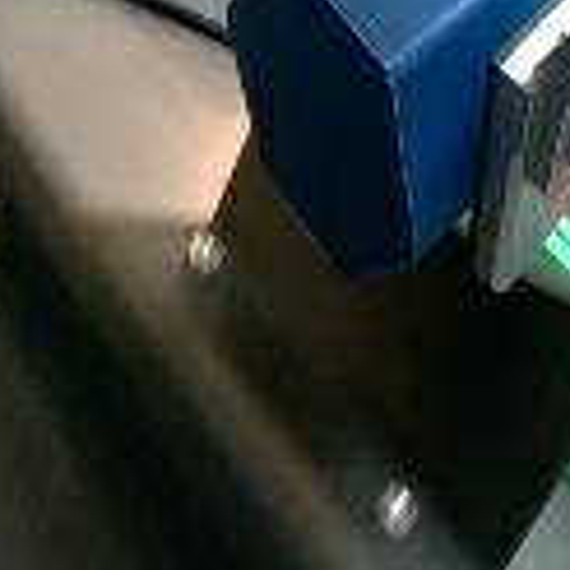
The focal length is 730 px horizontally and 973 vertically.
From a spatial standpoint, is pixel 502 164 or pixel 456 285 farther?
pixel 456 285

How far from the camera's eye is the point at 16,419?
0.468ft

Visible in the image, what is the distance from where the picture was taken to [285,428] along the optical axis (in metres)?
0.175

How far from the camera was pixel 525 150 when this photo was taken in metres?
0.113

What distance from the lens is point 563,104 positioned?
106 mm

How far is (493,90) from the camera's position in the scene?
0.365 ft

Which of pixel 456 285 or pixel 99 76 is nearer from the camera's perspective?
pixel 456 285

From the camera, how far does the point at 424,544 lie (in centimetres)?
17.4

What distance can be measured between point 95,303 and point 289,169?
0.037 meters

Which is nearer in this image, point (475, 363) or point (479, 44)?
point (479, 44)

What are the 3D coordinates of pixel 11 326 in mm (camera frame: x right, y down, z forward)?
(-57, 7, 160)

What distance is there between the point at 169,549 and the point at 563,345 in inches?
3.77

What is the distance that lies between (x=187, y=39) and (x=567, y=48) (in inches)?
12.61

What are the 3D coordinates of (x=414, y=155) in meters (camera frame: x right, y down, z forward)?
(0.019, -0.014, 0.106)

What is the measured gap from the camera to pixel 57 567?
0.124 metres

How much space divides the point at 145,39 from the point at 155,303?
200 mm

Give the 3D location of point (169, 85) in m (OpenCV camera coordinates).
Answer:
(-0.051, -0.067, 0.329)

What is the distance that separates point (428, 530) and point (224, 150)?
0.171 m

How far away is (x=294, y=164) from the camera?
127 millimetres

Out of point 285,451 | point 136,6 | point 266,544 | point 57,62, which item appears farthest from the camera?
point 136,6

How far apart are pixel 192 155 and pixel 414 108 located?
19.2cm

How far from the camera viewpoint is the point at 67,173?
0.220 meters

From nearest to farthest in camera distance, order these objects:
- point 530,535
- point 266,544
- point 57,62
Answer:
point 266,544, point 530,535, point 57,62
